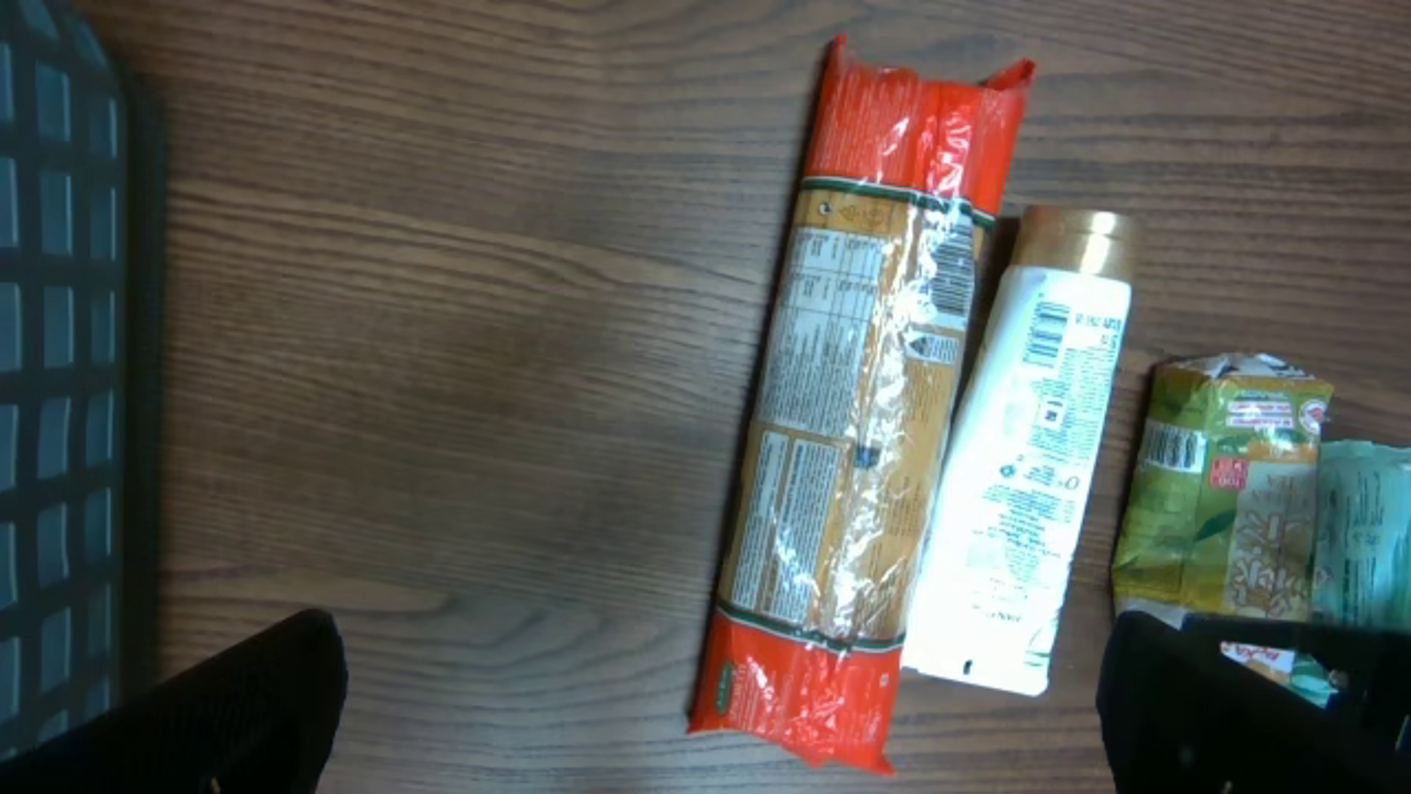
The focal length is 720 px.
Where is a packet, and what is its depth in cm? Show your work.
Position in the image: (913, 135)
Edge pixels: (788, 748), (926, 80)
Apparent span = sqrt((926 - 788)**2 + (748 - 80)**2) = 682 px
Real span ~ 27.5 cm
Distance = focal length * real span / apparent span = 720 * 27.5 / 682 = 29.0 cm
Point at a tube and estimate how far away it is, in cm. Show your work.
Position in the image: (1026, 433)
Edge pixels: (970, 681), (1075, 210)
Apparent span = sqrt((1075 - 970)**2 + (681 - 210)**2) = 483 px
Real span ~ 21.0 cm
Distance = focal length * real span / apparent span = 720 * 21.0 / 483 = 31.3 cm
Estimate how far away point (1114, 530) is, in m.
0.34
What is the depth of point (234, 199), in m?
0.30
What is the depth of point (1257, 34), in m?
0.32
